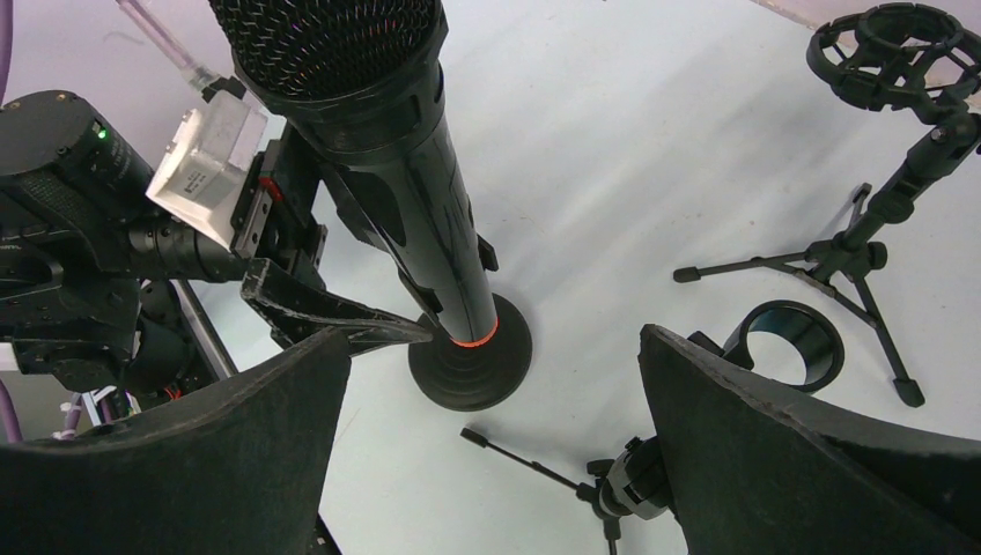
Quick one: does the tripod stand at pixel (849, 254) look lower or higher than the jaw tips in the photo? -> Higher.
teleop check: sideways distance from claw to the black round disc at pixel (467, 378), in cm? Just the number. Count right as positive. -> -2.2
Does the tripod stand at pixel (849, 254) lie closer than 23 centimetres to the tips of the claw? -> No.
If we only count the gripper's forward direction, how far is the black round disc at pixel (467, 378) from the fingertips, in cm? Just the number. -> 12.2
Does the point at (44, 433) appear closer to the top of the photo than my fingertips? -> No.
